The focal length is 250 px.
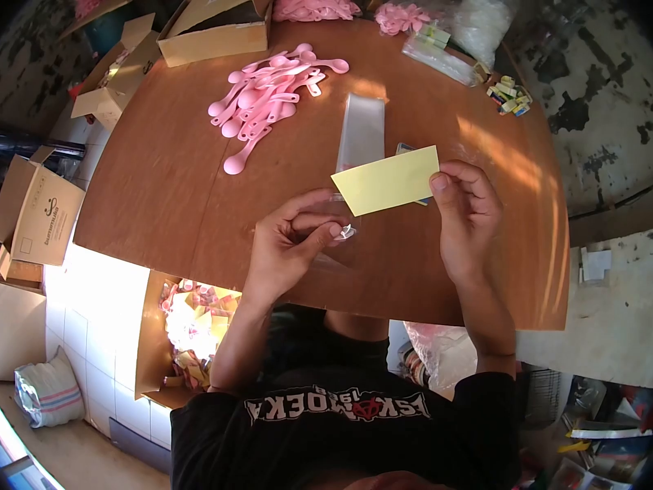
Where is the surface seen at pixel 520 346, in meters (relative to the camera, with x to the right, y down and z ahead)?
(0.775, 0.397, 0.726)

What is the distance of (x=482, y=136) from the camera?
0.48 meters

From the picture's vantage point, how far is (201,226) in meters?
0.36

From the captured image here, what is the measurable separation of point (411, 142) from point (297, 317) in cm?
45.0

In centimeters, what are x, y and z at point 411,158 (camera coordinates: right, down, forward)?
(6.7, -6.8, 18.4)

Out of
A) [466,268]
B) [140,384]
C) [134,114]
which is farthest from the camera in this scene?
[140,384]

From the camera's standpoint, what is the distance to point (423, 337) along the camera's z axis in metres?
0.60

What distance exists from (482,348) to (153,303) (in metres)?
1.01

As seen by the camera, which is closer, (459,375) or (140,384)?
(459,375)

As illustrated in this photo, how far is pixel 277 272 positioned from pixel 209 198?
0.702 feet

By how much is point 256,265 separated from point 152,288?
76.1 cm

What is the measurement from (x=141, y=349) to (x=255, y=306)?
2.659 ft

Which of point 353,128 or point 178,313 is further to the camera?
point 178,313

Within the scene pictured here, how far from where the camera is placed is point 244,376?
1.067 feet

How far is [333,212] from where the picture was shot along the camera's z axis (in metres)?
0.27

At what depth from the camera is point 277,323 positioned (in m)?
0.56

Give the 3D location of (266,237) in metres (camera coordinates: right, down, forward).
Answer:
(-0.059, -0.008, 0.247)

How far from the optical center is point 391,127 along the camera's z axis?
437 millimetres

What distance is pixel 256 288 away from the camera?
10.20 inches

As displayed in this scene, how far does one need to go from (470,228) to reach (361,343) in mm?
416

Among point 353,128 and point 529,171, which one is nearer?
point 353,128

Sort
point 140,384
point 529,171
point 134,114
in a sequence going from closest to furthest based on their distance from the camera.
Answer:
point 134,114 < point 529,171 < point 140,384

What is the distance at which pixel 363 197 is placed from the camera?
22.7 centimetres
